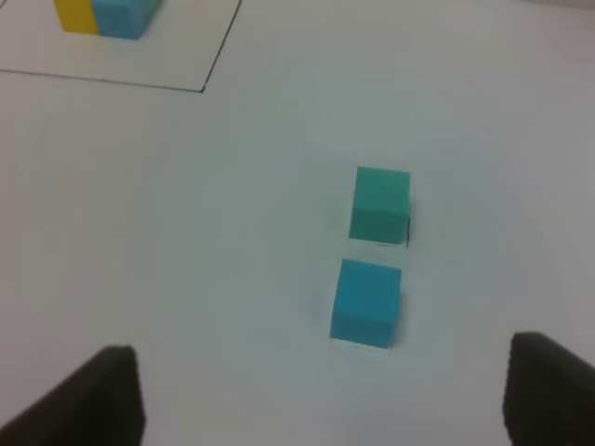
Report the distance the loose teal cube at (380, 205) lies ahead of the fingertips along the gripper's heading. 28 cm.
How far do I need to slide sideways to line up with the loose teal cube at (380, 205)? Right 6 cm.
